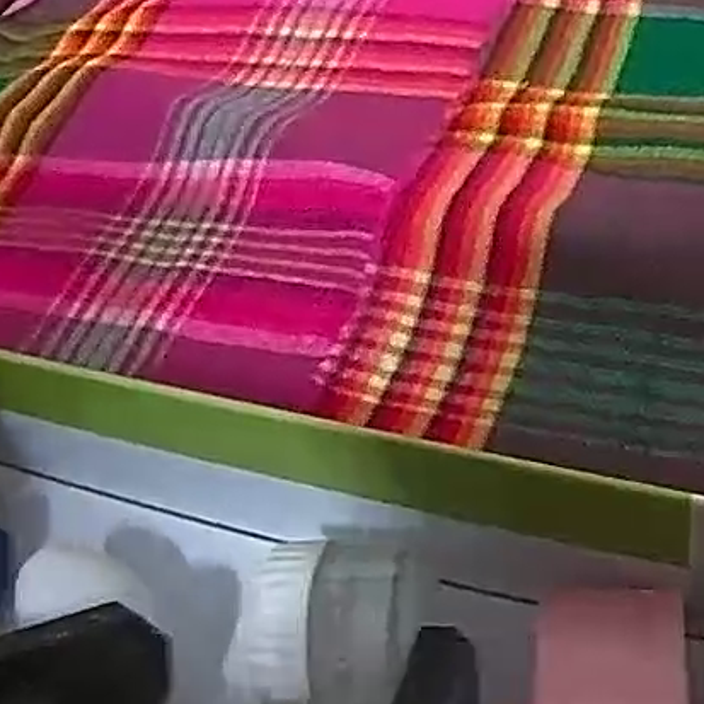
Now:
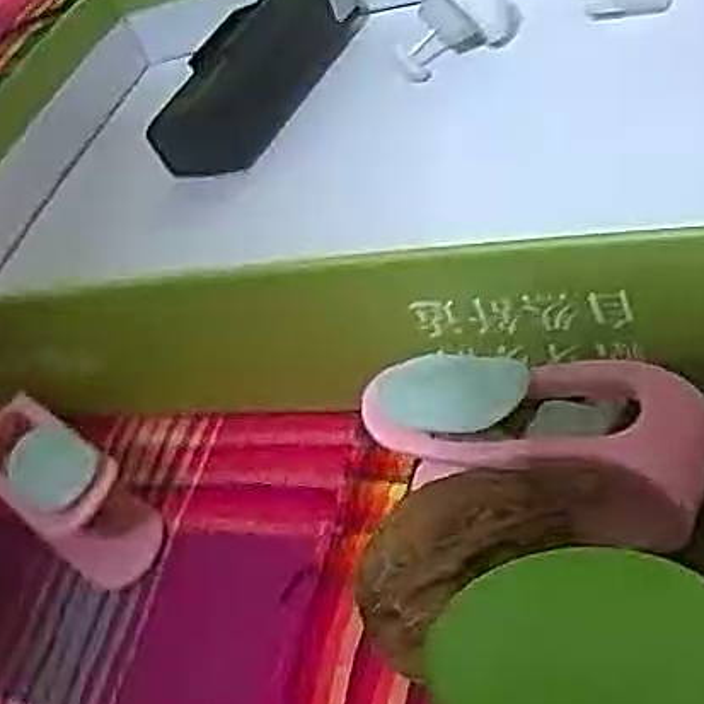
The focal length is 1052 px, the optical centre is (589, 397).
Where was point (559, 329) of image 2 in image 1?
out of view
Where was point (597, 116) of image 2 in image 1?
out of view
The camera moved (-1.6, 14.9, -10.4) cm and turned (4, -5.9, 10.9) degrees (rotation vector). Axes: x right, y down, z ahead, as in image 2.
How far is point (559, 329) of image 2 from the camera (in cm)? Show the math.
In image 1: out of view, so can't triangulate
Depth by eye ≈ 15.0 cm
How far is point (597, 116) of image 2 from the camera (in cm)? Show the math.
In image 1: out of view, so can't triangulate
Depth by eye ≈ 21.7 cm
